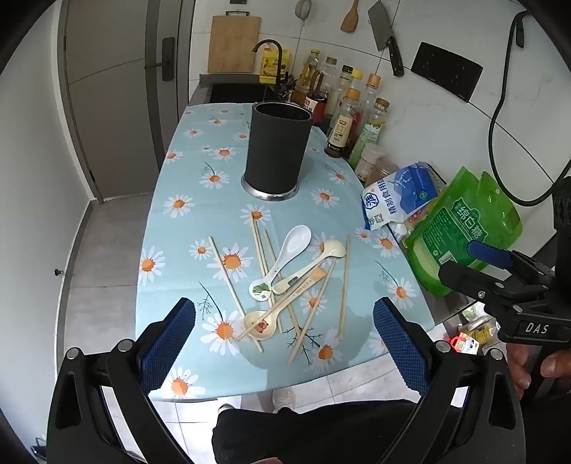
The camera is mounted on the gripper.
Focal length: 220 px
Prompt: Any idea how far the blue-and-white salt bag located at (399, 200) is from the green sugar bag located at (460, 228)?
(A) 233 millimeters
(B) 92 millimeters
(C) 146 millimeters
Response: C

Prompt: Any idea how far the black cylindrical utensil holder located at (276, 150) is from the cream spoon located at (314, 262)?
(A) 90 millimeters
(B) 192 millimeters
(C) 410 millimeters
Response: B

Prompt: Any idea how far point (363, 201) is from the white spoon located at (285, 257)?
(A) 106 millimeters
(B) 231 millimeters
(C) 49 millimeters
Response: B

